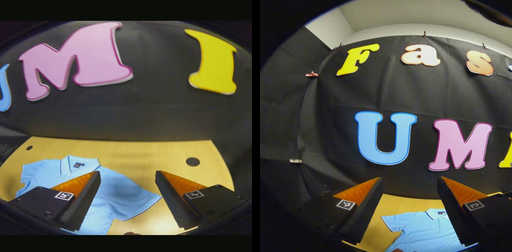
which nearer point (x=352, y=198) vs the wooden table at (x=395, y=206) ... point (x=352, y=198)
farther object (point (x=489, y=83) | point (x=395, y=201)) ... point (x=395, y=201)
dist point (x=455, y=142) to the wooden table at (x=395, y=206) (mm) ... 566
